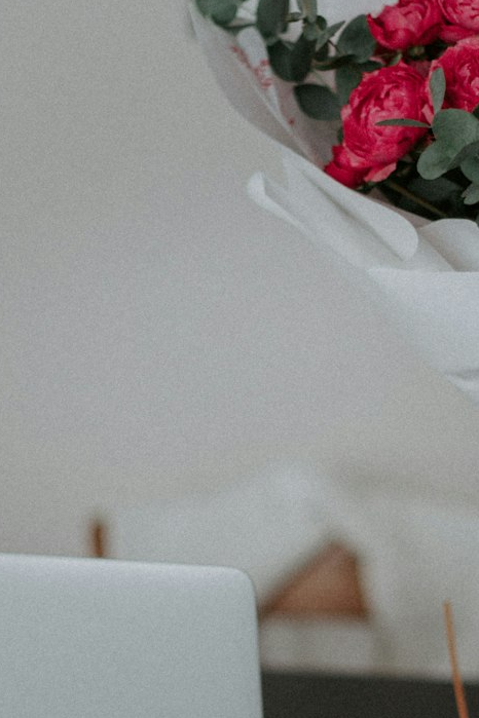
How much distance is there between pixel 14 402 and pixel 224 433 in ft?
1.16

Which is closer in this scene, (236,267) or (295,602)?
(295,602)

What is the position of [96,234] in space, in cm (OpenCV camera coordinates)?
(-22, -19, 248)

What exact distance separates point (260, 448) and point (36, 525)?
0.40m

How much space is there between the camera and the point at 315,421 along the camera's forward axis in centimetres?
243

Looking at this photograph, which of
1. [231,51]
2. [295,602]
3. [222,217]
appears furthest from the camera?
[222,217]

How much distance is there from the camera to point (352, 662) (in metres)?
2.09

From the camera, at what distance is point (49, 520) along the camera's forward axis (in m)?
2.55

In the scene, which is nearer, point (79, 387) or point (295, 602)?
point (295, 602)

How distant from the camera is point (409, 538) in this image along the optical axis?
2134 mm

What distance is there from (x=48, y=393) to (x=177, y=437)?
223 millimetres

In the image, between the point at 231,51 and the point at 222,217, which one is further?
the point at 222,217

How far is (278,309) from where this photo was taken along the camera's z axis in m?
2.42

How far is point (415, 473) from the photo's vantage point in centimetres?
241

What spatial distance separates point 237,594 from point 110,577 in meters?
0.07

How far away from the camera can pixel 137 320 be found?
8.13 ft

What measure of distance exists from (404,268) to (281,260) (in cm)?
159

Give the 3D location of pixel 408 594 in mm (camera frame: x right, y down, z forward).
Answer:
(226, 314, 2073)

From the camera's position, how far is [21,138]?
2.49 meters

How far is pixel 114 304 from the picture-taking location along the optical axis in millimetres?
2481

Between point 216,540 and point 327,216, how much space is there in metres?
1.31

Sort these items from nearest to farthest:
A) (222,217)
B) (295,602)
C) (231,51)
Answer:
(231,51) < (295,602) < (222,217)

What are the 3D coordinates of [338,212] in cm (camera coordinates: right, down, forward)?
(5, -8, 85)
